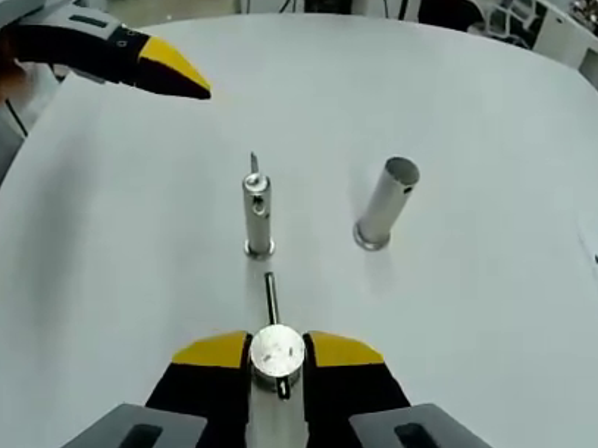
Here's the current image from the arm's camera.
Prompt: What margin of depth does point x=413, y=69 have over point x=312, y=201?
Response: Roughly 124 mm

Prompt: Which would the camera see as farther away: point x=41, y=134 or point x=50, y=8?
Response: Point x=41, y=134

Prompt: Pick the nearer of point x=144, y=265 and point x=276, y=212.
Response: Point x=144, y=265

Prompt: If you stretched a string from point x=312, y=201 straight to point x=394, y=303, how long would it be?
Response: Roughly 88 mm

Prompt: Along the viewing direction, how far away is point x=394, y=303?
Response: Roughly 180 mm

